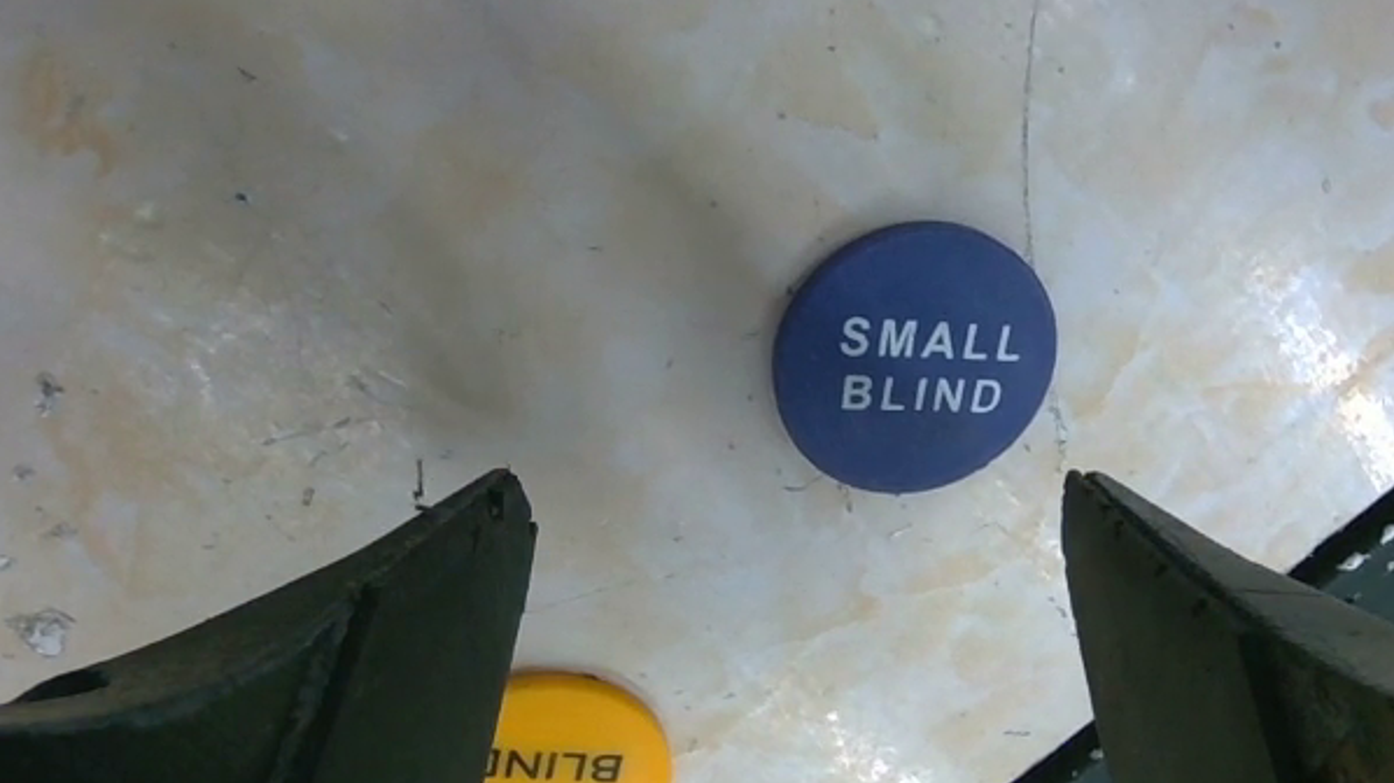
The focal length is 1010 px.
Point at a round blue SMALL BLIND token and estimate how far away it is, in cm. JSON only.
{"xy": [912, 350], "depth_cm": 16.3}
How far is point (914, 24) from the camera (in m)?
0.145
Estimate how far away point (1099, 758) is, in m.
0.219
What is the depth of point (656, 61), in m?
0.140
